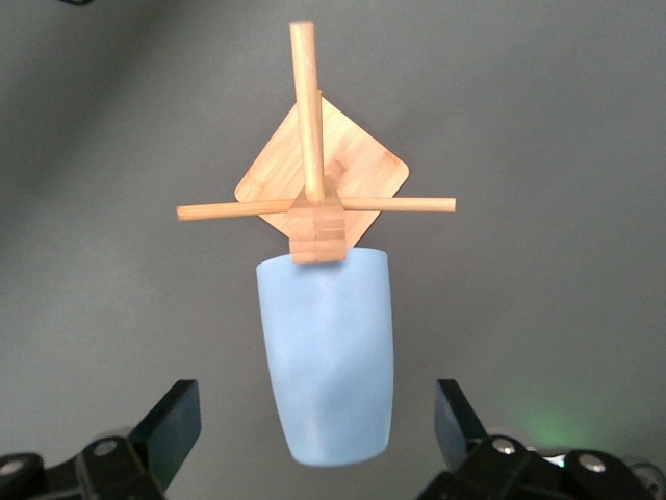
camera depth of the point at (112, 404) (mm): 566
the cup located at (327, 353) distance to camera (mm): 202
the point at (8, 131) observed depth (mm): 486
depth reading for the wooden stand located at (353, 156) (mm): 501
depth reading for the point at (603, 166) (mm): 518
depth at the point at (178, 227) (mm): 517
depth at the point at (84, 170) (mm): 498
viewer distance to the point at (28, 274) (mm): 523
